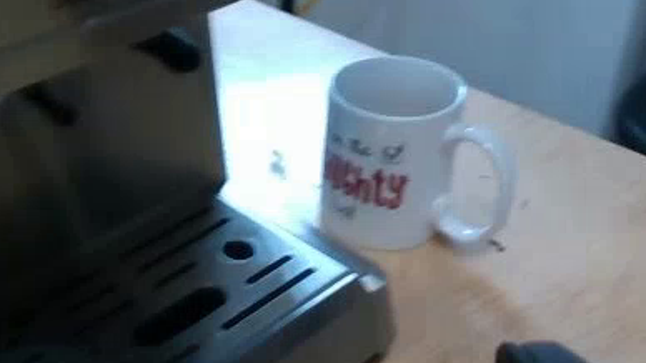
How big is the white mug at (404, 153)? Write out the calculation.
Real size ≈ 10.7 cm
Endpoints: (325, 153), (511, 153)
Size in the image = 511 - 325 = 186 px
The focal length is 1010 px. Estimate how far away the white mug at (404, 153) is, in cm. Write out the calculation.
Distance = focal length · real size / size in the image = 1010 · 10.7 / 186 = 58.1 cm
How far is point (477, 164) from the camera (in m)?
0.703
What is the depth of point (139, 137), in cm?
52.5
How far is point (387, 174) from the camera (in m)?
0.586
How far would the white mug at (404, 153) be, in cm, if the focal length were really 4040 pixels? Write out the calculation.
Distance = focal length · real size / size in the image = 4040 · 10.7 / 186 = 232.4 cm
